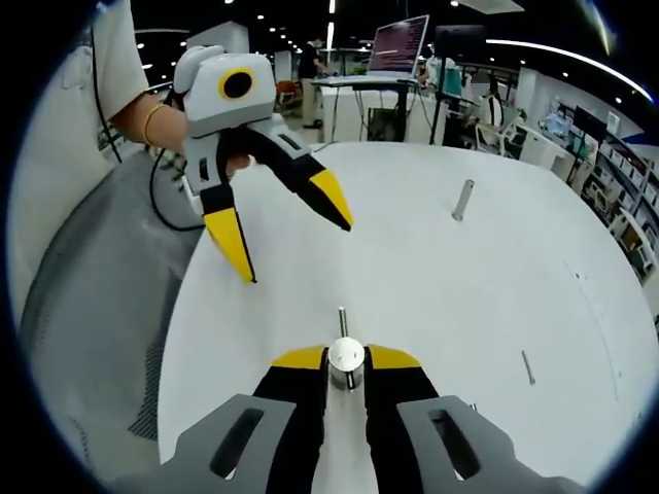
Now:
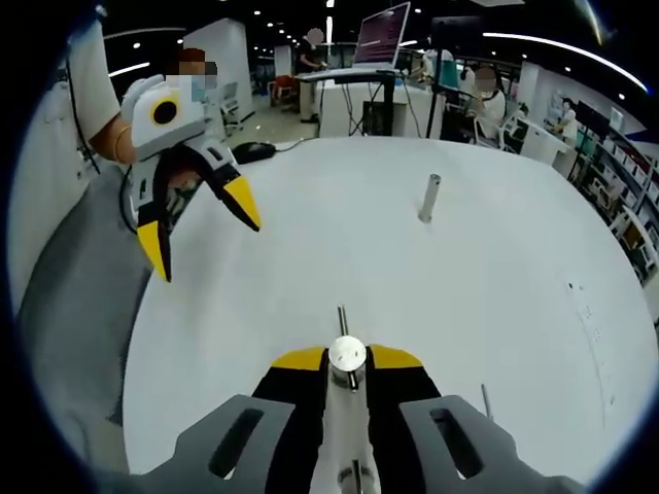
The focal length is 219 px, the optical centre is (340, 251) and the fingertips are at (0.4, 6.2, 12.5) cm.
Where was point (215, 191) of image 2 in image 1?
[287, 183]
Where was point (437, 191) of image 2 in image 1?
[470, 194]
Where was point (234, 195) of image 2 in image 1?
[323, 188]
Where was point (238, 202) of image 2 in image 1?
[328, 196]
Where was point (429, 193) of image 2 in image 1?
[463, 196]
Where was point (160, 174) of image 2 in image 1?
[220, 155]
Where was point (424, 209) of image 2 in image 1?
[457, 210]
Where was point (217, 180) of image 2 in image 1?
[295, 171]
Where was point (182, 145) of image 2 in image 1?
[246, 128]
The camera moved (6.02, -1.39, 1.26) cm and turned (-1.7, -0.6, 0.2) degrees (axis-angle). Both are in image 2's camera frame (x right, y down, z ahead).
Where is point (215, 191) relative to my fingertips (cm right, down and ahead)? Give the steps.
In image 1: (287, 183)
Lens distortion: too large to triangulate
Depth ≈ 15.9 cm
Right of the camera ≈ -10.6 cm
Down from the camera ≈ -5.0 cm
Offset = (right, down, depth) − fingertips = (-10.6, -5.0, 15.9) − (0.4, 6.2, 12.5) = (-11.0, -11.2, 3.4) cm
Between the fingers? no
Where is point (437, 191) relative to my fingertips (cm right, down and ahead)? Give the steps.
In image 1: (470, 194)
Lens distortion: too large to triangulate
Depth ≈ 23.2 cm
Right of the camera ≈ 11.3 cm
Down from the camera ≈ -7.0 cm
Offset = (right, down, depth) − fingertips = (11.3, -7.0, 23.2) − (0.4, 6.2, 12.5) = (10.9, -13.2, 10.7) cm
Between the fingers? no
